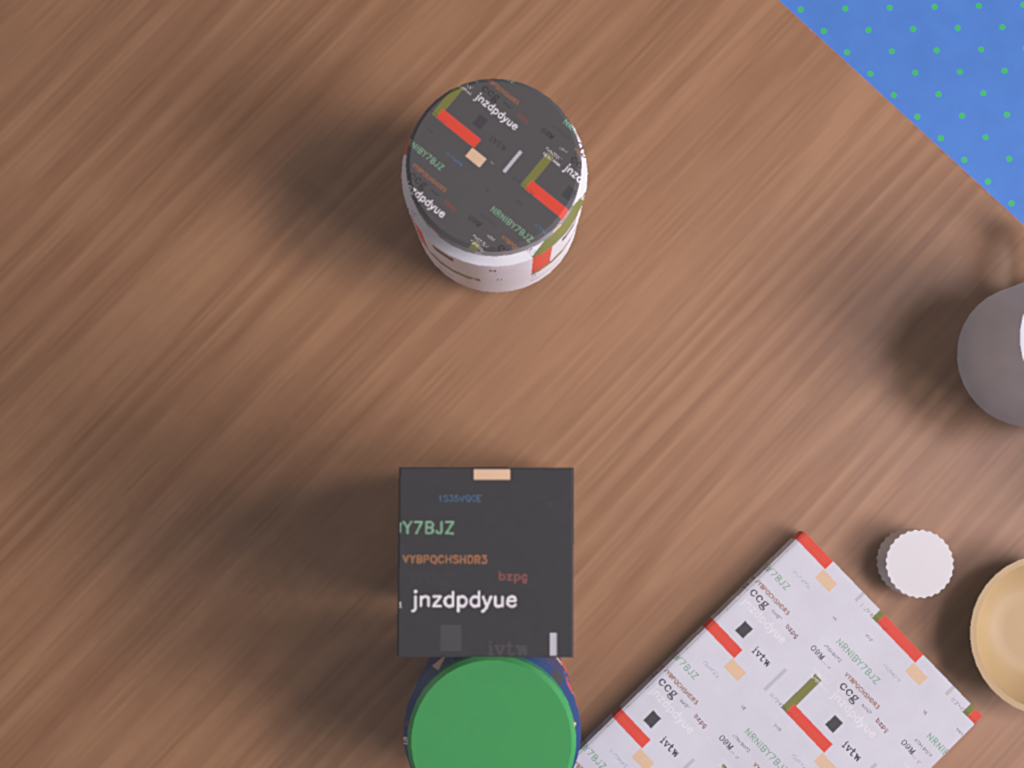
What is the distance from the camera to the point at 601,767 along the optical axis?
2.056ft

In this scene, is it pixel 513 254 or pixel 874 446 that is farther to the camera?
pixel 874 446

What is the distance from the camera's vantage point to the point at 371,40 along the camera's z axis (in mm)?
666

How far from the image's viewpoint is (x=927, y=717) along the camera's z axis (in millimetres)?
628

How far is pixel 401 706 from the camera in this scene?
641 millimetres

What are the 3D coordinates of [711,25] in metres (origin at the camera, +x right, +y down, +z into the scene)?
(0.108, -0.194, 0.667)

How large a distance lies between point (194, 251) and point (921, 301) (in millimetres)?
389

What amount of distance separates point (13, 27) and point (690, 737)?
52.0 centimetres

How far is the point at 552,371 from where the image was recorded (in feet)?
2.143

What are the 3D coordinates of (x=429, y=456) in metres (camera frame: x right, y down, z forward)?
(-0.044, 0.038, 0.650)

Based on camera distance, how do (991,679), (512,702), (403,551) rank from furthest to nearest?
(991,679), (512,702), (403,551)

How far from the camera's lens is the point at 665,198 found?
66.0cm

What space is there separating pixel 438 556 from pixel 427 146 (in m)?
0.199

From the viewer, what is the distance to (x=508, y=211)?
0.551 m

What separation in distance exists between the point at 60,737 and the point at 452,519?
0.314 m

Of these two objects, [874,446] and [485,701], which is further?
[874,446]

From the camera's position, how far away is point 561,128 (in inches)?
21.79
